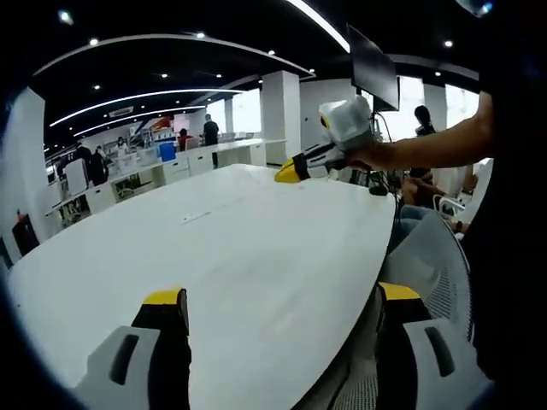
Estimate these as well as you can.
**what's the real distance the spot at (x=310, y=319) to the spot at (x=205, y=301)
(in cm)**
19.9

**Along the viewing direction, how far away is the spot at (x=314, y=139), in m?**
4.910

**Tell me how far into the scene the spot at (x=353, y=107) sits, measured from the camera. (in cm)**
21.1

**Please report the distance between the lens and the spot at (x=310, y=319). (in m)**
0.262

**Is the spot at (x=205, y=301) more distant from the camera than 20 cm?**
Yes

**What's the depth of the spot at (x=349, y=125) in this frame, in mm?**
228

